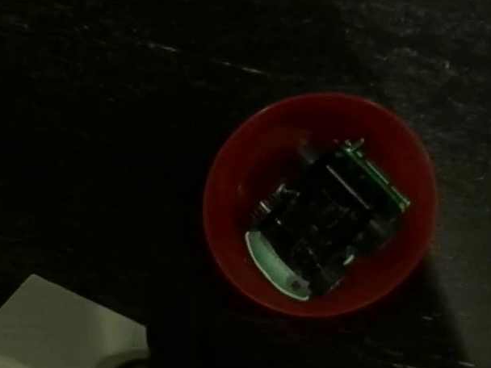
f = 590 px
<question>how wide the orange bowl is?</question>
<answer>Something like 0.120 m.</answer>
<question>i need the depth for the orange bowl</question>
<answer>About 0.331 m.</answer>
